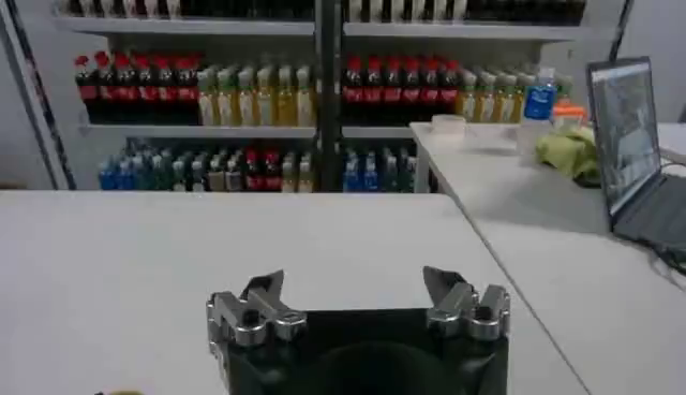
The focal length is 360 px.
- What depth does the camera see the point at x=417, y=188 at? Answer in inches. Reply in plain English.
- The point at x=417, y=188 appears at a camera distance of 49.0in.
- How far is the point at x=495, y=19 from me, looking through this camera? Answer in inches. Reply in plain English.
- The range from the camera to the point at x=495, y=19 is 50.3in.
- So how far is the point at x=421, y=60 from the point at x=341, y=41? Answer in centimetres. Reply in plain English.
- The distance separating the point at x=421, y=60 and the point at x=341, y=41 is roughly 35.8cm.
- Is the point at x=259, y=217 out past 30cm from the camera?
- Yes.
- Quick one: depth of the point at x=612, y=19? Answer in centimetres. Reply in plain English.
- The point at x=612, y=19 appears at a camera distance of 121.0cm.
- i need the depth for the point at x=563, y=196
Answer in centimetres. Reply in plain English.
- The estimated depth of the point at x=563, y=196 from the camera is 66.8cm.
